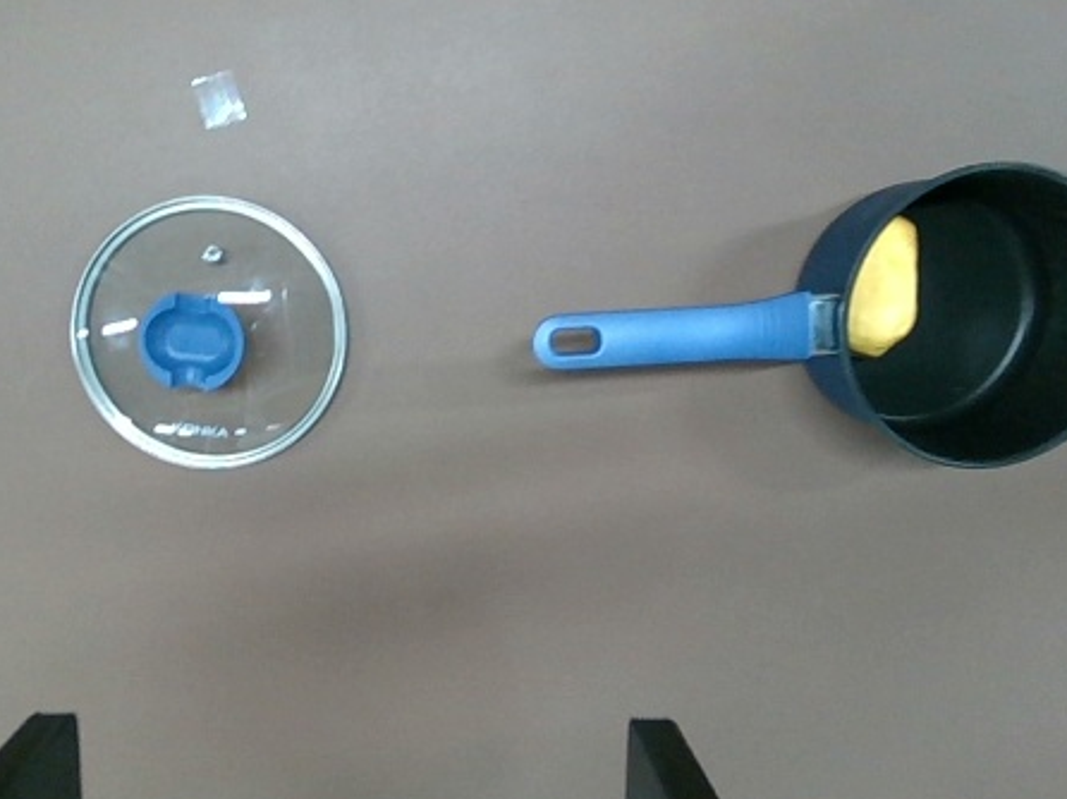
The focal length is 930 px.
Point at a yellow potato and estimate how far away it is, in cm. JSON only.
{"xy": [883, 297], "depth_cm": 54.7}
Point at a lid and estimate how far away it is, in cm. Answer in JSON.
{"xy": [209, 309], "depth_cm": 54.8}
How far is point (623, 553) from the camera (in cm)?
61.1
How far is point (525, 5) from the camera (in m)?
0.55
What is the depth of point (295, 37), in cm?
55.4
